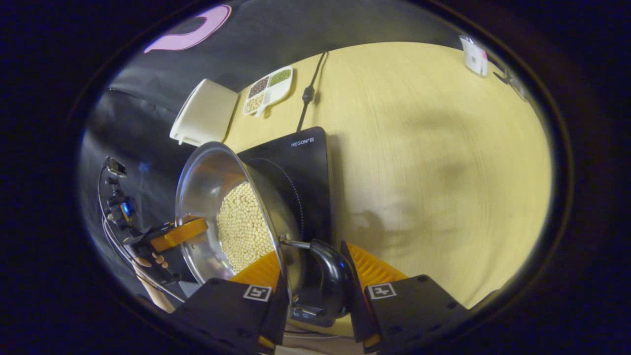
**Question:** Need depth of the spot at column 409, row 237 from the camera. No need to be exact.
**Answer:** 7 inches

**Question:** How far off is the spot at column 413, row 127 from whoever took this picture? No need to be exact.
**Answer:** 7 inches

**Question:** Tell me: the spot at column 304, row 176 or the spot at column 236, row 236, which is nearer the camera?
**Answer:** the spot at column 304, row 176

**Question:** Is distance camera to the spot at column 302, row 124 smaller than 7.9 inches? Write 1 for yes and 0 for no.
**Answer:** 0

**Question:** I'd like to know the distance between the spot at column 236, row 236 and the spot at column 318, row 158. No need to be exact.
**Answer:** 8 inches

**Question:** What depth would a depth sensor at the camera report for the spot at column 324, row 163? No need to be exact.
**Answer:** 8 inches

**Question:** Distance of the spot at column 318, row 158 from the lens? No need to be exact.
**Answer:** 8 inches

